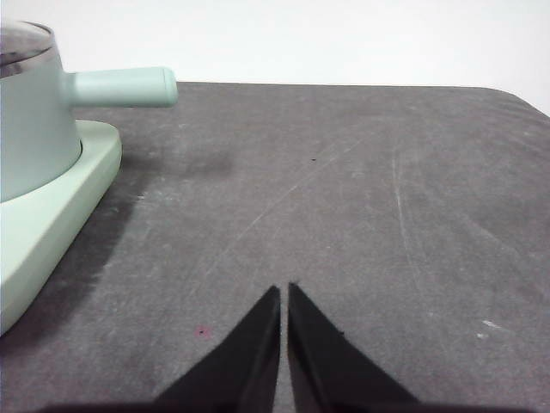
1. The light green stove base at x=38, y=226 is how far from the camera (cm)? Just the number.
24.6
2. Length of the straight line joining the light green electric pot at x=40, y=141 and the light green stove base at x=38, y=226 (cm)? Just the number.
6.7
